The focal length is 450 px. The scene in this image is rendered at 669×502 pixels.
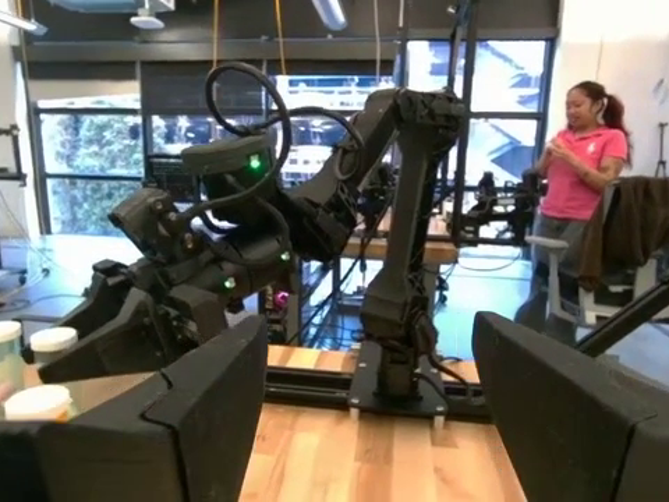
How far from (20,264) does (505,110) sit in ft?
15.21

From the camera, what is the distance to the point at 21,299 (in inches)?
129.89

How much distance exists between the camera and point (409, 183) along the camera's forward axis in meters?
0.56

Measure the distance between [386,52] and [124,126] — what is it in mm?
2666

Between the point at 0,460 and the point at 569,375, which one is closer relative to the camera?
the point at 0,460

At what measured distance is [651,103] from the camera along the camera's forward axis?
3.83m

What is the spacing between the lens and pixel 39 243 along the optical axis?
4474 millimetres

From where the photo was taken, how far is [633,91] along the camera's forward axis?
385.6cm

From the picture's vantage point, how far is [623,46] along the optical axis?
151.60 inches

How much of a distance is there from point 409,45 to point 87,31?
3125 mm

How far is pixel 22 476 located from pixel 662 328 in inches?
156.60

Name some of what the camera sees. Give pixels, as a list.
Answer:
- person (581,154)

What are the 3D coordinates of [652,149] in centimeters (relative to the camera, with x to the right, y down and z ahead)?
(271.0, -86.1, 385.4)

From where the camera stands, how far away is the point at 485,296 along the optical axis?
3.54 m

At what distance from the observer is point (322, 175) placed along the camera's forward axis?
0.46m

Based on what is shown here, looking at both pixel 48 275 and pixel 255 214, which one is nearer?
pixel 255 214

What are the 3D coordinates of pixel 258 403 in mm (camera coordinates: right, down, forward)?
(-16, 33, 96)
